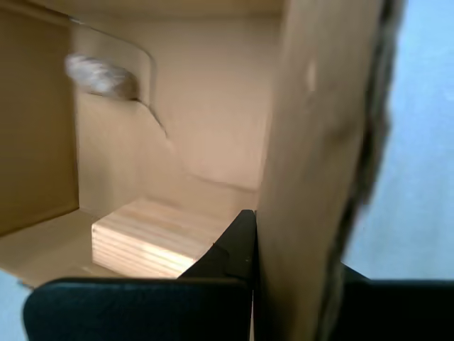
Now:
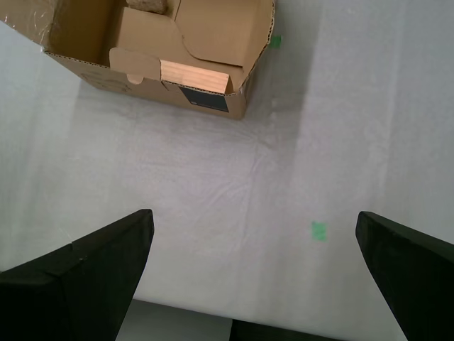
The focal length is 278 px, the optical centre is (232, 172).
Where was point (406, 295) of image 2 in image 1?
on the gripper
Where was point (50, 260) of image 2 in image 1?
on the gripper
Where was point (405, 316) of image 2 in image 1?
on the gripper
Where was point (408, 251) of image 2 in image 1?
on the gripper
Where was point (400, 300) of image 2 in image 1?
on the gripper
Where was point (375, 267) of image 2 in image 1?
on the gripper
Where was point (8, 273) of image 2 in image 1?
on the gripper
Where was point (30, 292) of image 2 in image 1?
on the gripper
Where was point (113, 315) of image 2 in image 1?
on the gripper
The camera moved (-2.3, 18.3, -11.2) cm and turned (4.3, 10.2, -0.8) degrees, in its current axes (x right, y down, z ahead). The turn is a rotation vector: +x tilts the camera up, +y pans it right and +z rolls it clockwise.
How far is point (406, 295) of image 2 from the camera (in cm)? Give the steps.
Same point in image 1: it moves with the camera, so can't triangulate
Depth: about 8.1 cm
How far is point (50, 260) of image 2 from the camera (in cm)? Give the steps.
Same point in image 1: it moves with the camera, so can't triangulate
Depth: about 6.4 cm
